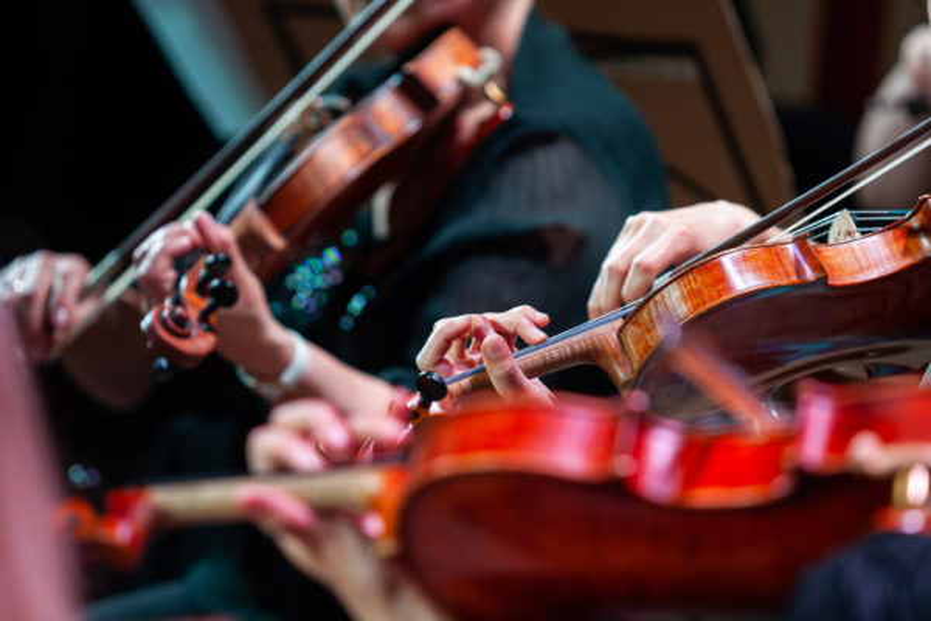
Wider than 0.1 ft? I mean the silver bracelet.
Yes.
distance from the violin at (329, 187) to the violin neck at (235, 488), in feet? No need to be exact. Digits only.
2
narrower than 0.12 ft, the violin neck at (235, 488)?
Yes.
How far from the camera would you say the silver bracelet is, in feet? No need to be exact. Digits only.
5
